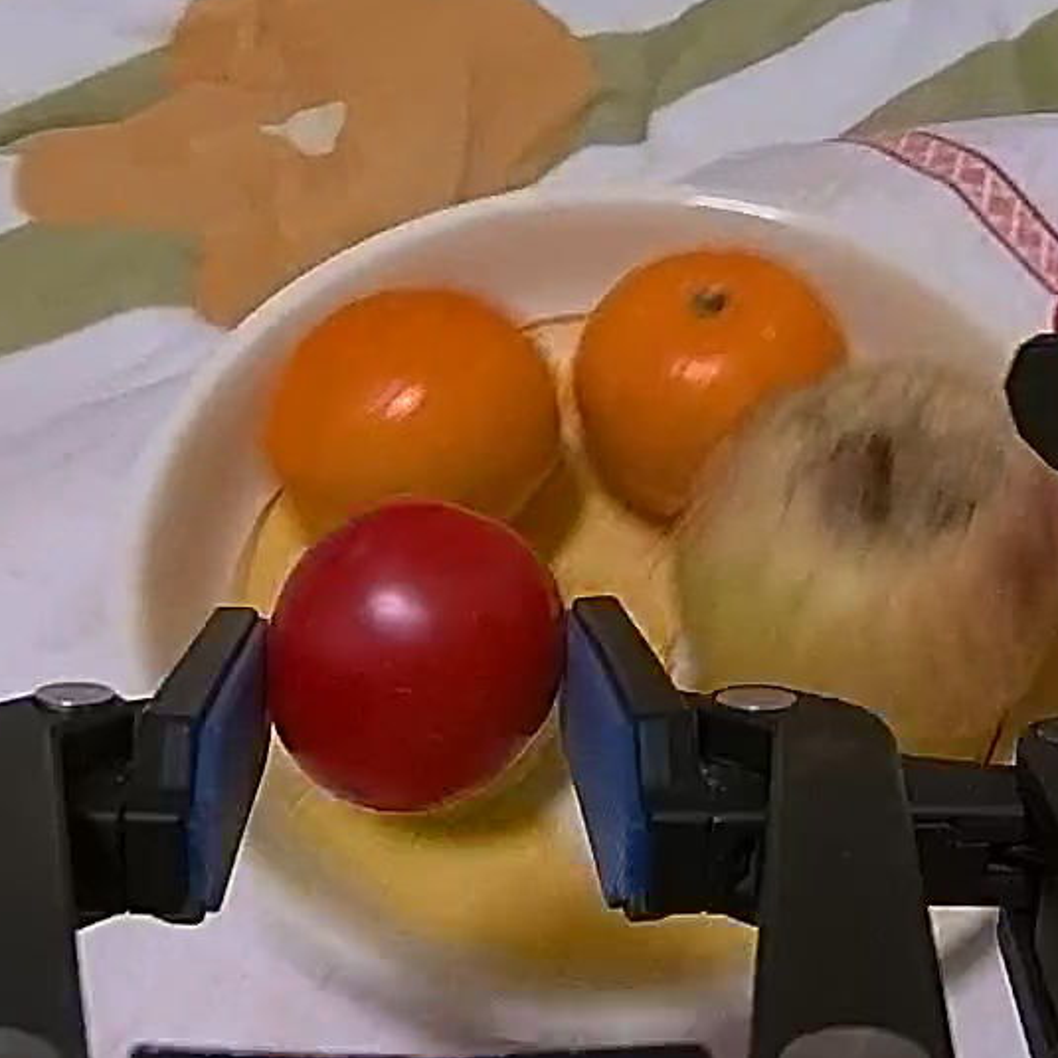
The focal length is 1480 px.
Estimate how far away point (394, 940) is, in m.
0.232
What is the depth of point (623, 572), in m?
0.305
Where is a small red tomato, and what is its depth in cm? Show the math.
Location: (416, 633)
Edge pixels: (414, 501), (414, 809)
Span in the image = 809 - 501 = 308 px
Real span: about 3.1 cm
Depth = focal length * real span / span in the image = 1480 * 3.1 / 308 = 14.9 cm
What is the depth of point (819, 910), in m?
0.078
